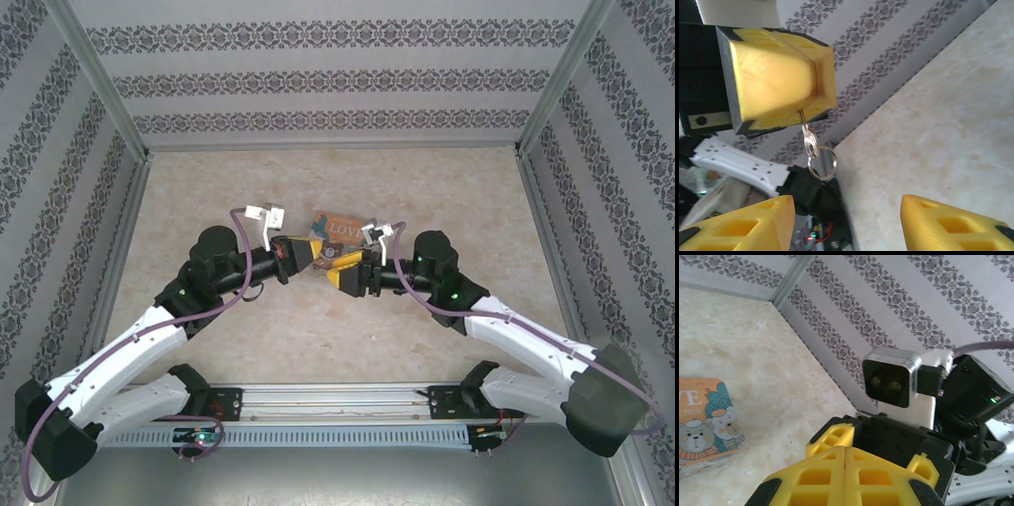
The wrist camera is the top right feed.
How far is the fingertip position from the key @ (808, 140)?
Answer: approximately 3.5 centimetres
